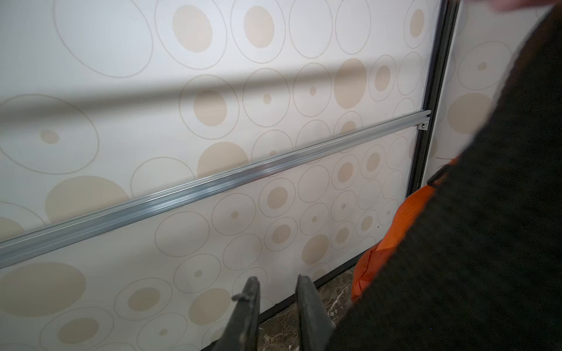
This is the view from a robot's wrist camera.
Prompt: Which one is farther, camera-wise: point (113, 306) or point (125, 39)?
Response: Of point (113, 306) and point (125, 39), the one sitting further away is point (113, 306).

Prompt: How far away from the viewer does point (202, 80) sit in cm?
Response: From the lens, point (202, 80) is about 33.2 cm away.

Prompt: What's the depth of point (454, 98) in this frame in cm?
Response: Point (454, 98) appears at a camera distance of 58.0 cm.

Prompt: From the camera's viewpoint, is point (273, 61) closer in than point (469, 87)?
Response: Yes.

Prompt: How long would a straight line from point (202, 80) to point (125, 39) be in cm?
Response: The distance from point (202, 80) to point (125, 39) is 10.7 cm.

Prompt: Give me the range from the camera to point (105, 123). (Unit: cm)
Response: From where the picture was taken, point (105, 123) is about 29.4 cm away.

